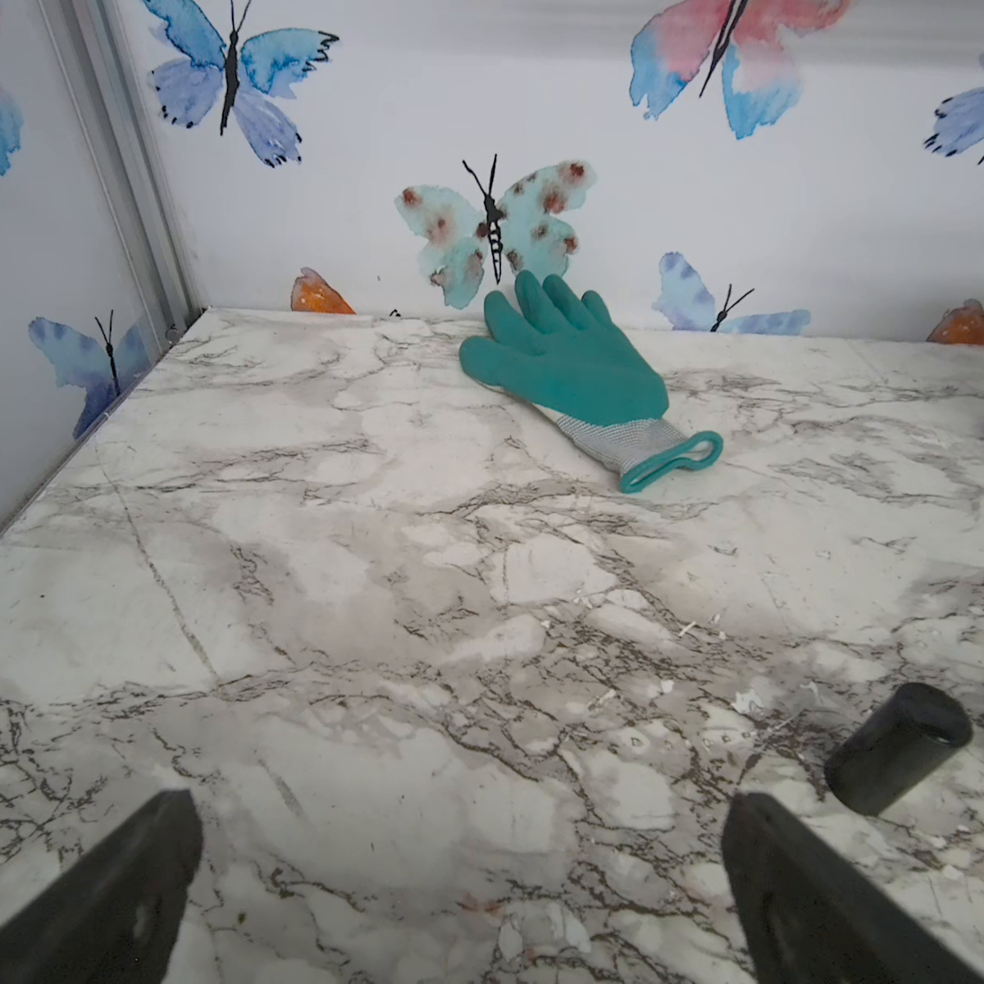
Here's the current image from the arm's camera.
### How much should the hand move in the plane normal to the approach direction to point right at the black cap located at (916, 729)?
Shift 5.1 in right and 1.4 in down.

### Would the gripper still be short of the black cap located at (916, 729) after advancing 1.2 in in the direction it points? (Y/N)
Y.

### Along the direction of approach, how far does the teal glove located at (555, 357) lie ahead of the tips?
12.2 in from the fingertips.

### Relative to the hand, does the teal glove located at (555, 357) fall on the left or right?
Right, as far as I can tell.

